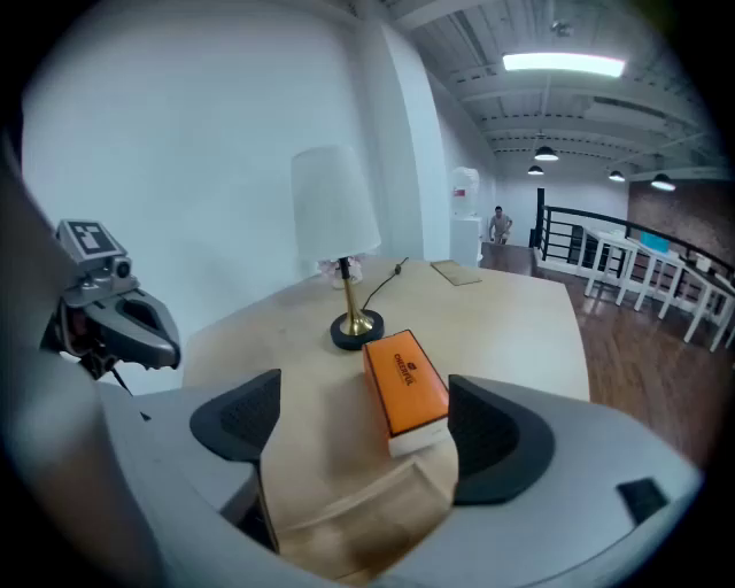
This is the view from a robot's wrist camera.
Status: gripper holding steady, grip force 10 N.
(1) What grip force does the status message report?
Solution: The status message reports a grip force of 10 N.
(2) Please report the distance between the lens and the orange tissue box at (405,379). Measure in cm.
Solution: 19.5 centimeters
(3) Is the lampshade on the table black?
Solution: No, it's white.
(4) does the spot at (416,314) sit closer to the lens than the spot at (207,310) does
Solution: yes
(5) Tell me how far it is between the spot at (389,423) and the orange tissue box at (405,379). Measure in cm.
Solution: 5.7 centimeters
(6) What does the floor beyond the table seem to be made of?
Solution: The floor seems to be made of brown wood planks.
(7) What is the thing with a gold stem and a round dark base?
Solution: A table lamp.
